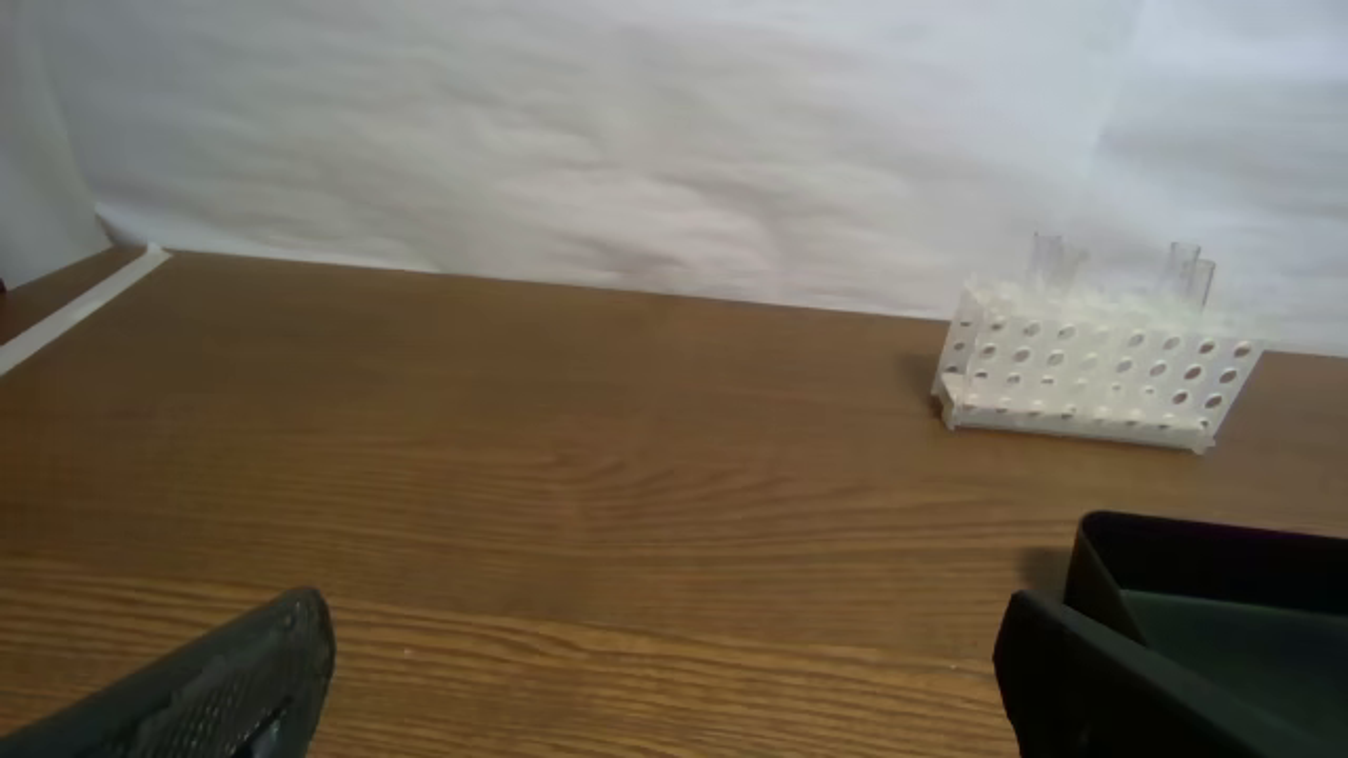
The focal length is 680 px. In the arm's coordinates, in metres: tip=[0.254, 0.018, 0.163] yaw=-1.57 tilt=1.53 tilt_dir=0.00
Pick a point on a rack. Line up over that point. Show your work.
Rack: at (1096, 369)
Going straight down, the gripper lands: below the picture
Gap right in the picture ~ 0.269 m
Gap up in the picture ~ 0.342 m
Picture right, in the arm's axes = (cos(yaw), sin(yaw)) = (cos(-1.57), sin(-1.57)) = (0.001, -1.000)
Picture up, in the arm's axes = (-sin(yaw), cos(yaw)) = (1.000, 0.001)
Move = gap right * picture right + gap up * picture up = 0.269 * (0.001, -1.000) + 0.342 * (1.000, 0.001) = (0.342, -0.269) m
Goal = tip + move = (0.254, 0.018) + (0.342, -0.269) = (0.596, -0.251) m
Length of the move = sqrt(0.342**2 + (-0.269)**2) = 0.435 m
Lined up before the move (within 0.02 m)? 0.435 >= 0.02, so no
